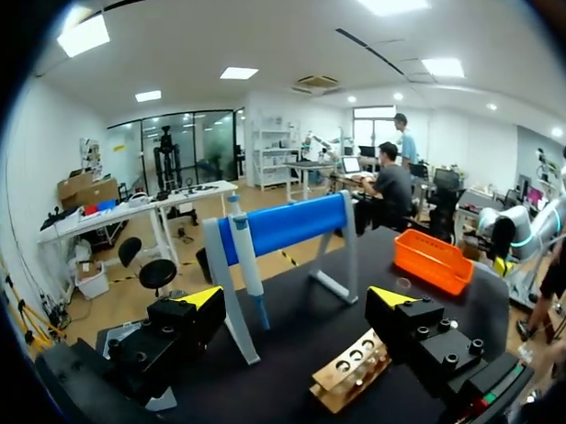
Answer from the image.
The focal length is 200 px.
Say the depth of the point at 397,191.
Approximately 161.0 centimetres
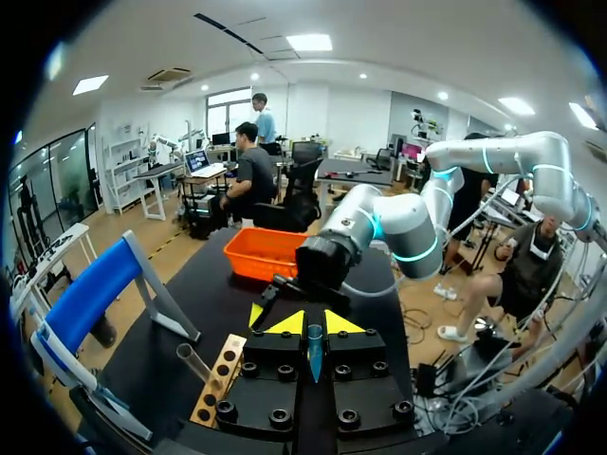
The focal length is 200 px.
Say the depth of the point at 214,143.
Approximately 493.5 centimetres
